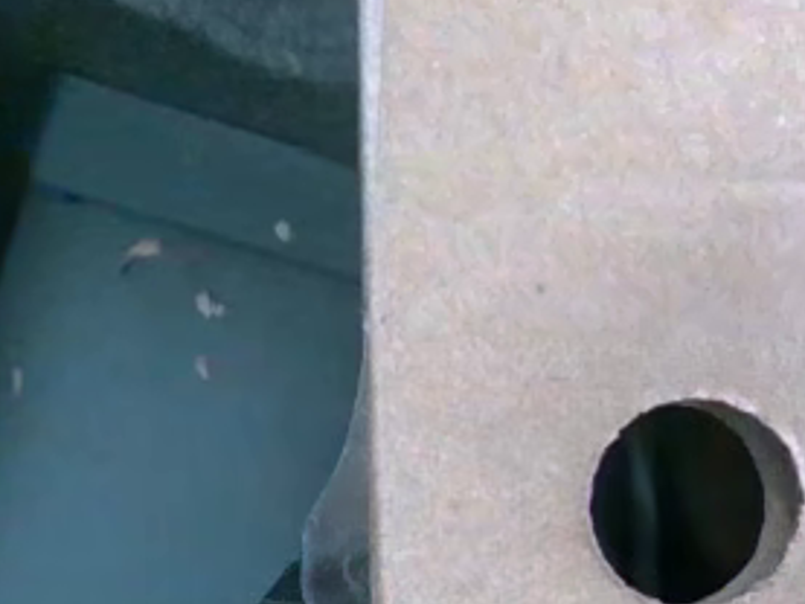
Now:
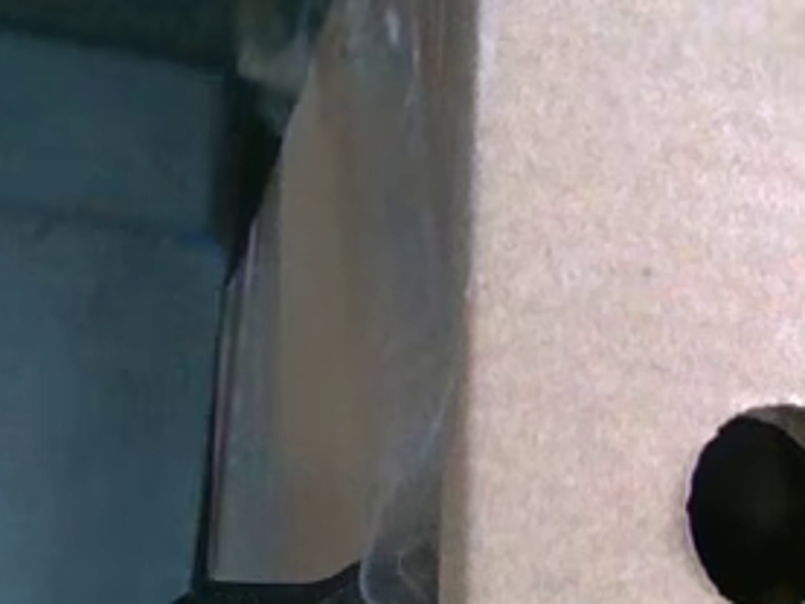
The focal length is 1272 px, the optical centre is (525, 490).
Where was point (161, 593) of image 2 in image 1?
hidden
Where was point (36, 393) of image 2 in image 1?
[320, 396]
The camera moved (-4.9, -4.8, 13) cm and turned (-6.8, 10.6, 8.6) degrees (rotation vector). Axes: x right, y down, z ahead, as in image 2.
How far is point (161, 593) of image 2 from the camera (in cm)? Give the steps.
Match in image 1: hidden, so can't triangulate
Depth ≈ 33.8 cm
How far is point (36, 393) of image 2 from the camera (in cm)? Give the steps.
Match in image 1: (320, 396)
Lens distortion: small
Without the rotation = (320, 396) rotated by (6.8, -10.6, -8.6) degrees = (39, 286)
Shift in y = 286 - 393 = -107 px
Pixels from centre = 286 - 490 = -204 px
Depth = (focal length * move down - pixels from centre * move ahead) / shift = (1272 * (-4.8) - (-204) * 13) / (-107) = (-6105.6 - (-2652)) / (-107) = -3453.6 / (-107) = 32.3 cm
